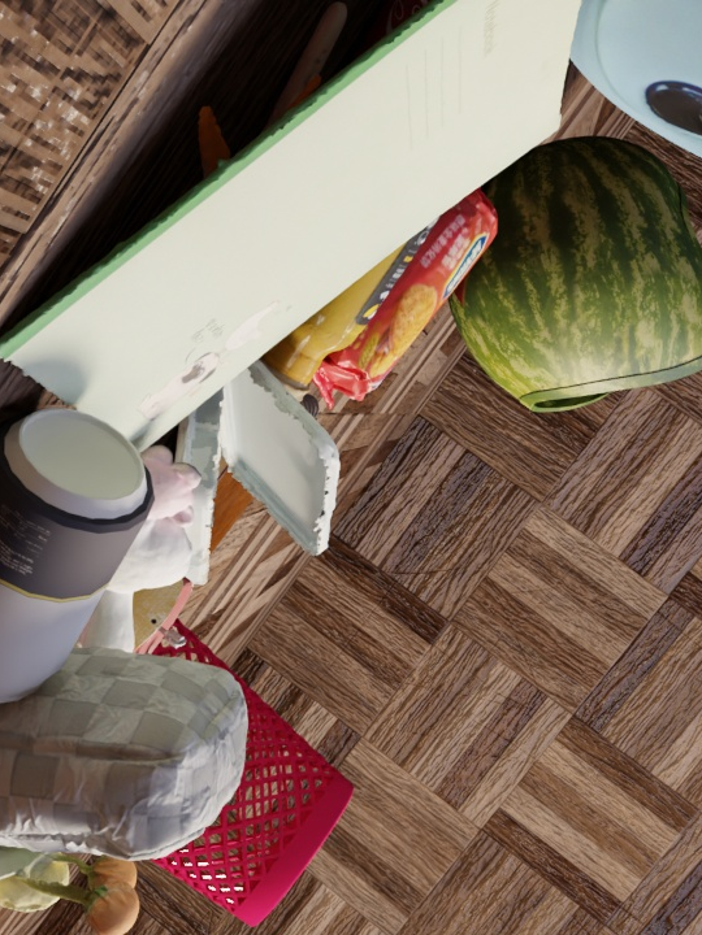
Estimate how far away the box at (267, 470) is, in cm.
67.5
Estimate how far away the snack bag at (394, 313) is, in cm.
77.9
